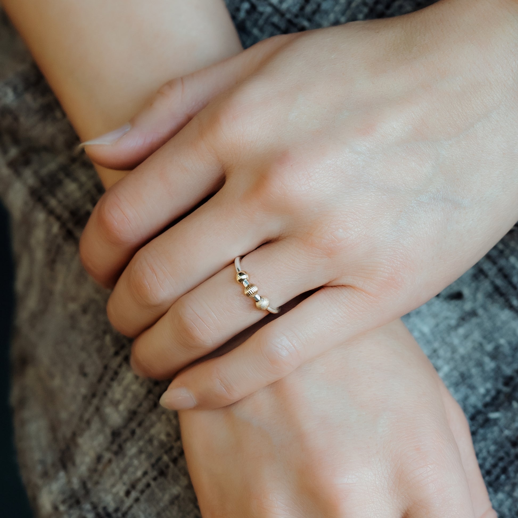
1. What's the camera's distance to the fidget ring near (252, 289)? A rough figure will do.
8 inches
